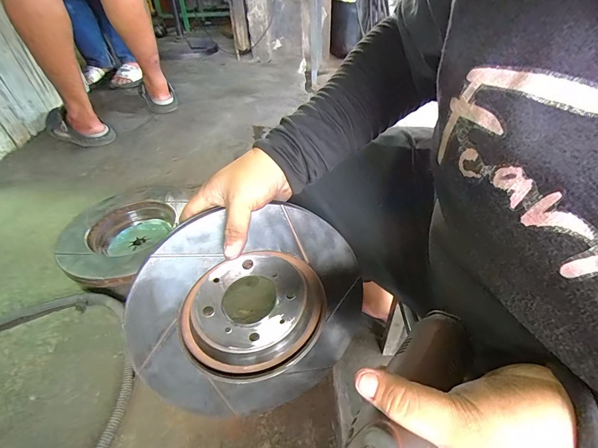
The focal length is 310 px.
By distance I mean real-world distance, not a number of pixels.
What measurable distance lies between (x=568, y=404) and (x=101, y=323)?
55.9 cm

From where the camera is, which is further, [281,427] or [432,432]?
[281,427]

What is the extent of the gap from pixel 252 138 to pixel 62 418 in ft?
2.609

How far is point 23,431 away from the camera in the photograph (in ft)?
1.238

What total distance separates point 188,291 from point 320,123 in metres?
0.208

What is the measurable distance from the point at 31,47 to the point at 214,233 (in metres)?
0.924

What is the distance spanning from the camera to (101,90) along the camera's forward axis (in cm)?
132.0

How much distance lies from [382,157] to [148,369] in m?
0.363

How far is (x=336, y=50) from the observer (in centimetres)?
258.3

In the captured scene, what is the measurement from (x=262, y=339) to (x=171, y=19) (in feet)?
8.318

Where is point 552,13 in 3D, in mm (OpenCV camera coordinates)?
(113, -94, 138)

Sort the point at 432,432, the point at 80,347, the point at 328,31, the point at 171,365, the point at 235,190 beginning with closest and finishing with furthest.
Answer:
1. the point at 432,432
2. the point at 235,190
3. the point at 171,365
4. the point at 80,347
5. the point at 328,31

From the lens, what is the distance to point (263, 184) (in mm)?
279

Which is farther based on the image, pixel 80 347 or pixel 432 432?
pixel 80 347

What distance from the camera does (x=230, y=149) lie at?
0.918 meters

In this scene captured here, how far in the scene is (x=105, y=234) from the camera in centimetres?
63.0

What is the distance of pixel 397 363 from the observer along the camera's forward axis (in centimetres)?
21.0

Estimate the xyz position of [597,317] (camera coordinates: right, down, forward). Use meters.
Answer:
(0.118, 0.037, 0.123)

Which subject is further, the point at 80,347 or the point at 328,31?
the point at 328,31

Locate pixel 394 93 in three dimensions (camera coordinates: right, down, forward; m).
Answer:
(0.099, -0.135, 0.321)

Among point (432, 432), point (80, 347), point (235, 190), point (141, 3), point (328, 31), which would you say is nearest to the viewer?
point (432, 432)

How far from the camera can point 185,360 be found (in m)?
0.328

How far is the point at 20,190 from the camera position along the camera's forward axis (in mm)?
793
